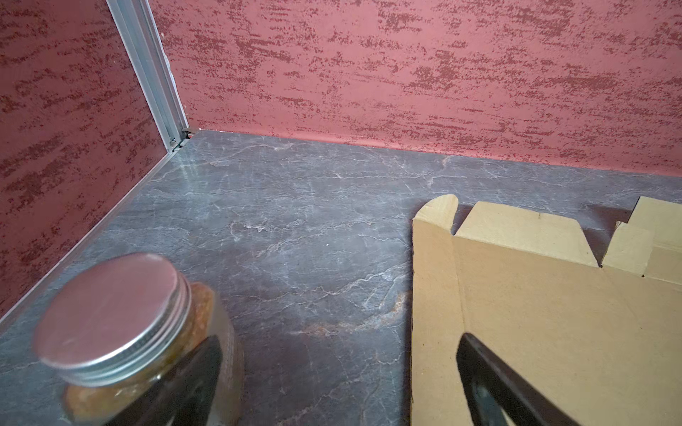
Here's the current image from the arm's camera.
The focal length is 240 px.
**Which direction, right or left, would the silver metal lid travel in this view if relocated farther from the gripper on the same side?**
Left

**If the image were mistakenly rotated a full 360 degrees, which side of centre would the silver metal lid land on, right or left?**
Left

